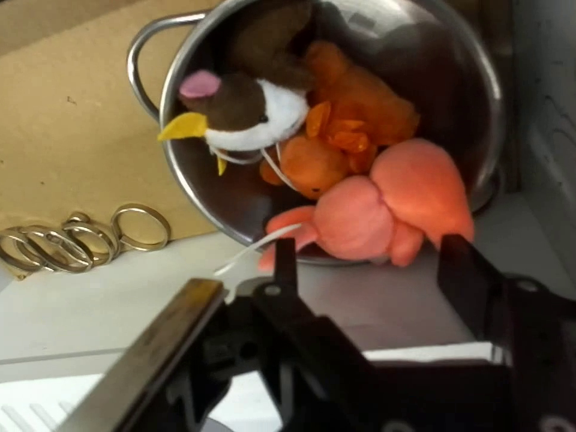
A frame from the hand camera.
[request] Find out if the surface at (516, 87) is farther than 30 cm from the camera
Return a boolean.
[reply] false
